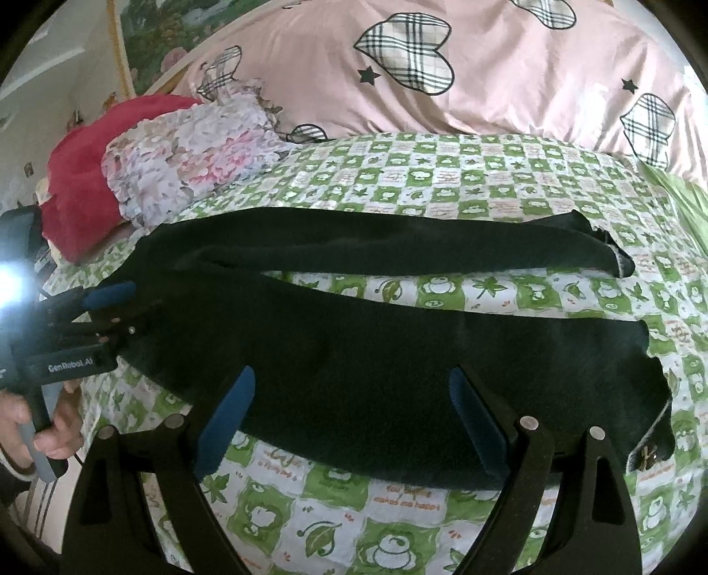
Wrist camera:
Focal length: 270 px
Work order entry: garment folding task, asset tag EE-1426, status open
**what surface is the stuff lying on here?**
A bed with a patterned sheet

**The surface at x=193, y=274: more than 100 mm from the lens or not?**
Yes

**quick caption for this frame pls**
A pair of dark pants lies spread out on a bed with a green and white sheet, with gripper jaws in the foreground.

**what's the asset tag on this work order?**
The asset tag is EE-1426.

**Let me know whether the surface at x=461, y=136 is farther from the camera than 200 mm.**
Yes

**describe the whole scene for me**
Dark pants are laid out across a bed covered in a green and white checked sheet, with a red pillow and a floral one at the left. A pink cover with plaid lip shapes and stars is at the back, and part of a framed picture shows at the top left. Gripper jaws with blue pads are in front, and a hand holds another gripper device at the left edge.

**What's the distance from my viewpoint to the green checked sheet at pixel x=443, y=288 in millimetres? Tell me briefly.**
211 mm, roughly.

